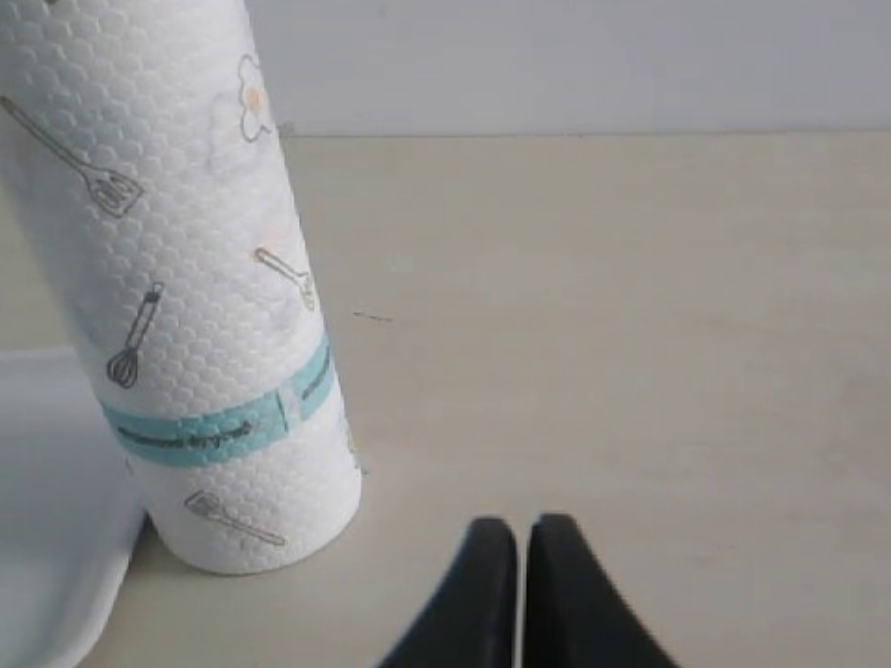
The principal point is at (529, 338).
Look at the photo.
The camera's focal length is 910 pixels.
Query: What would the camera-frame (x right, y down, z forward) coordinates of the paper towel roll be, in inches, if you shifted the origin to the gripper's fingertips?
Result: (-4.2, -4.1, 4.3)
